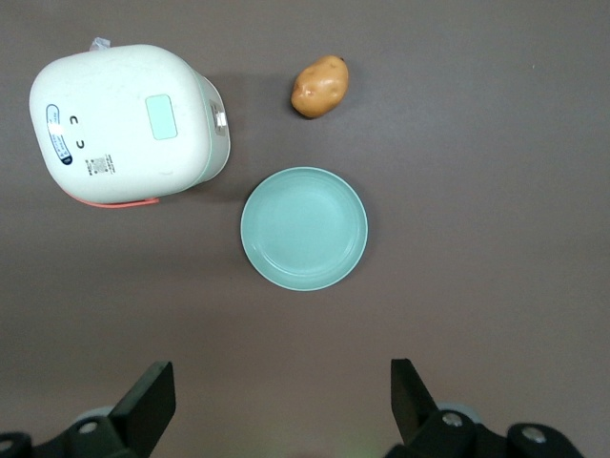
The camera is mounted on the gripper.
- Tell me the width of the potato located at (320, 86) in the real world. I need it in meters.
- 0.089 meters, roughly.
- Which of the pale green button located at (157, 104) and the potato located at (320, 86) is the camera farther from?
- It's the potato.
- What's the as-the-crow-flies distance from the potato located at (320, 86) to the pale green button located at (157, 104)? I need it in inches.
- Approximately 8.7 inches.
